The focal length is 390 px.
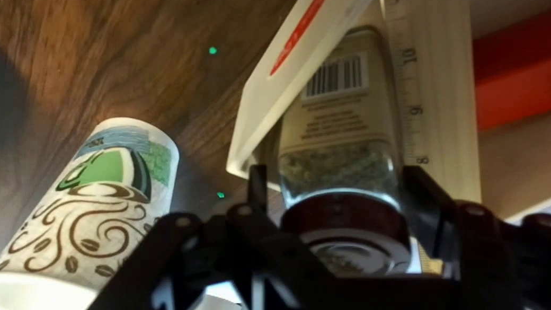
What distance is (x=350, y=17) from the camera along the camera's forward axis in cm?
11.4

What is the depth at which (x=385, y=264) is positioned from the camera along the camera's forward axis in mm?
130

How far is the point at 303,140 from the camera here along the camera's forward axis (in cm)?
14.3

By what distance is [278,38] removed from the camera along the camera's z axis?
0.181 m

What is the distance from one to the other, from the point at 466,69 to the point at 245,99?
10.0cm

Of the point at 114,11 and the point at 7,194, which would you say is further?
the point at 7,194

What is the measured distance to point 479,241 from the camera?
102 millimetres

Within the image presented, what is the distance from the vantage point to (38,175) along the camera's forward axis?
1.031 ft

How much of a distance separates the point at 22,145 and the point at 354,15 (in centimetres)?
27.6

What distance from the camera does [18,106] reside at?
0.252 meters

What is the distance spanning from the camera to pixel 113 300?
0.085m

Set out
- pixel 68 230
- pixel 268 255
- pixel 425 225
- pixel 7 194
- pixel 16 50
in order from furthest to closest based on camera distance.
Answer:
pixel 7 194, pixel 16 50, pixel 68 230, pixel 425 225, pixel 268 255

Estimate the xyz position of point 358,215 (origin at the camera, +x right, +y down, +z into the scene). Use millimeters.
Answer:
(26, 19, 126)

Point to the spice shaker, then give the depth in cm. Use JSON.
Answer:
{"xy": [343, 118], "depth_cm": 14.4}

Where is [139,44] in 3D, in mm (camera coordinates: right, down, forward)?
(-73, -59, 203)

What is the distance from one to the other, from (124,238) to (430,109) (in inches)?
6.24

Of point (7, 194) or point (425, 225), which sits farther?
point (7, 194)

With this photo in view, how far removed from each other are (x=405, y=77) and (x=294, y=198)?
6.9 cm
